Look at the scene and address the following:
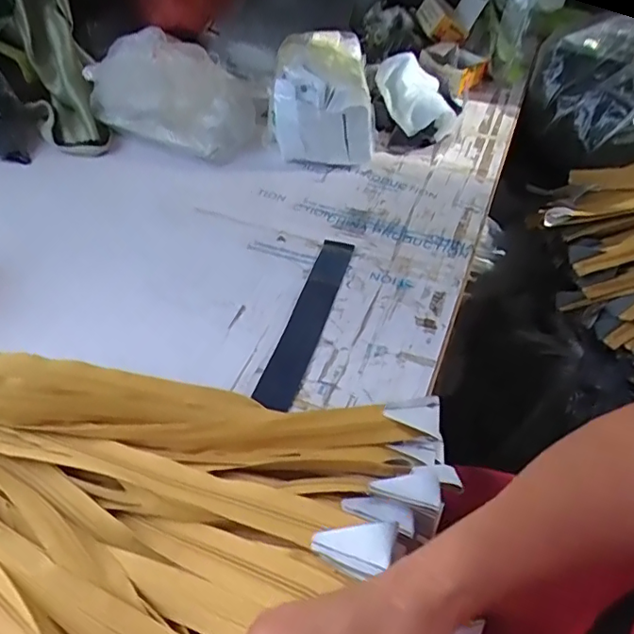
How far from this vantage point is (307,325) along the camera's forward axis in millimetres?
578

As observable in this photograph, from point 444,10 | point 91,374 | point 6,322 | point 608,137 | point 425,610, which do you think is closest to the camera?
point 425,610

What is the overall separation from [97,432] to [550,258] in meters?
0.706

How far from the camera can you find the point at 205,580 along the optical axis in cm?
37.1

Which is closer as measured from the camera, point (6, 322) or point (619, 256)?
point (6, 322)

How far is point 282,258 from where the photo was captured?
0.653m

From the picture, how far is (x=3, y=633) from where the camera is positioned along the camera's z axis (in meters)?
0.361

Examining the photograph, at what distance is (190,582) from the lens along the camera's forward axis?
1.224 ft

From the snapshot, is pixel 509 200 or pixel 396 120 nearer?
pixel 396 120

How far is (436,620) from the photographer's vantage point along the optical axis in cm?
25.7

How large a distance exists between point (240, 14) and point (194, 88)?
308mm

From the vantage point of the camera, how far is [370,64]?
91.5 centimetres

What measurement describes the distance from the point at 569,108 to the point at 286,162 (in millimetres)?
474

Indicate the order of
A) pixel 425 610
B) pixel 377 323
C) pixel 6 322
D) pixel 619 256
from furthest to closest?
pixel 619 256, pixel 6 322, pixel 377 323, pixel 425 610

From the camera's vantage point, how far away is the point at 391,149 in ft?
2.587

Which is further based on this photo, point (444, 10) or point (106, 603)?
point (444, 10)

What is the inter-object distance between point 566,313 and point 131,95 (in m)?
0.673

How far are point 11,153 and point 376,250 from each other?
529 millimetres

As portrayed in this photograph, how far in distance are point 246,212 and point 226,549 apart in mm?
443

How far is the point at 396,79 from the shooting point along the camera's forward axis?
837 millimetres

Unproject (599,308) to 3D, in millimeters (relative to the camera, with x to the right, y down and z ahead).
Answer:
(390, -11, 769)

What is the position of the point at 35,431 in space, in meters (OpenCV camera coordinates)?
(-0.232, 0.094, 0.457)

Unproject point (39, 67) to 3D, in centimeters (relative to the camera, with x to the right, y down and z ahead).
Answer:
(-41.4, -37.2, 83.0)
